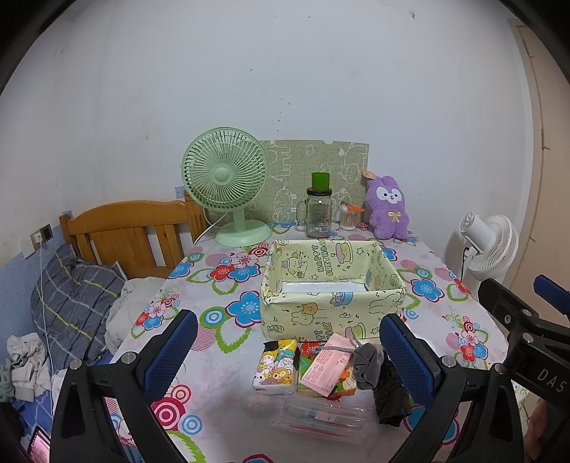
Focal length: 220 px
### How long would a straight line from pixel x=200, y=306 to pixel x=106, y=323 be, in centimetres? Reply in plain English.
A straight line from pixel x=200, y=306 to pixel x=106, y=323 would be 51.0 centimetres long.

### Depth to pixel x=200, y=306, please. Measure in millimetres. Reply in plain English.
In this image, the depth of pixel x=200, y=306 is roughly 383 millimetres.

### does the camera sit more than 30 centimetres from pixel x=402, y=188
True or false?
True

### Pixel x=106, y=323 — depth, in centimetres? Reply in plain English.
Seen from the camera, pixel x=106, y=323 lies at a depth of 53.4 centimetres.

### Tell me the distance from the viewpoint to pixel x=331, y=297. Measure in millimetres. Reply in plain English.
From the viewpoint of this photo, pixel x=331, y=297 is 258 millimetres away.

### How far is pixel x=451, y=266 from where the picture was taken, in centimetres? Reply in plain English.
Looking through the camera, pixel x=451, y=266 is about 84.8 centimetres away.

